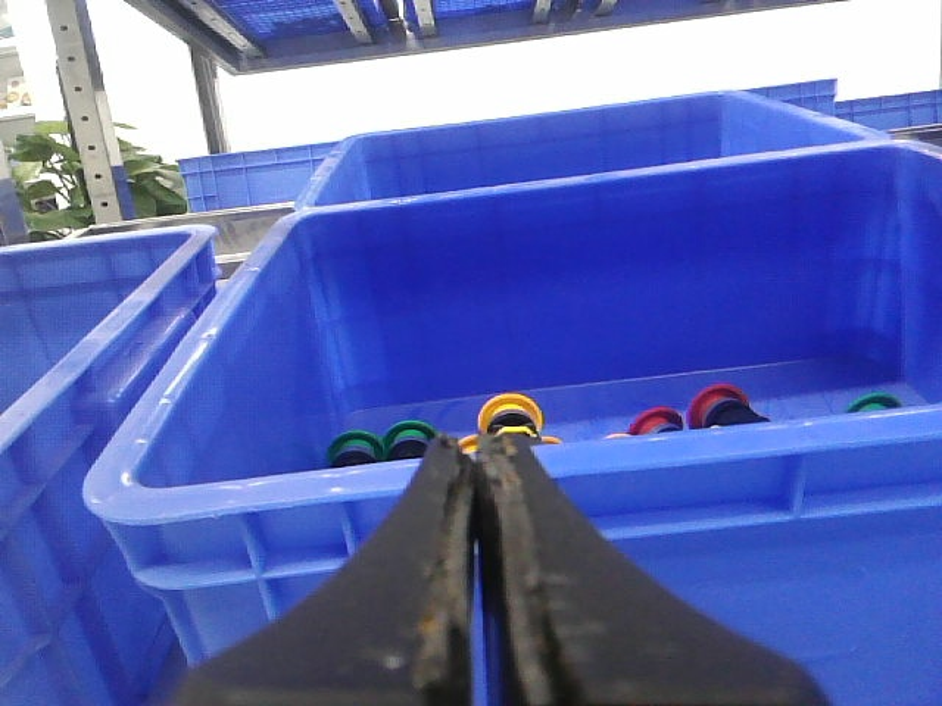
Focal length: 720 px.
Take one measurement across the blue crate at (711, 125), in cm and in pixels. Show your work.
Actual size ≈ 43.2 cm
Edges: (315, 174), (816, 114)
Size in pixels = √((816 - 315)² + (174 - 114)²) = 505 px
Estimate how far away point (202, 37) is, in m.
1.758
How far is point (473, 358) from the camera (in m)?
0.538
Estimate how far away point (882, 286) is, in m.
0.512
